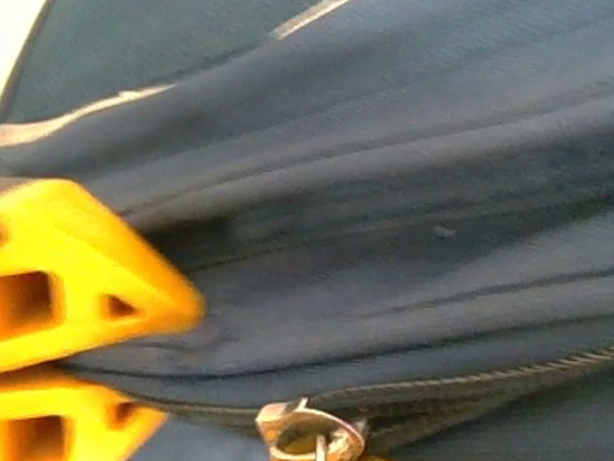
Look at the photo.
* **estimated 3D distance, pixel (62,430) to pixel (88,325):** 2.2 centimeters
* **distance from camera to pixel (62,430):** 11.5 centimeters
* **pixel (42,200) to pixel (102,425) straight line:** 3.8 centimeters
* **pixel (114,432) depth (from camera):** 11.1 centimeters
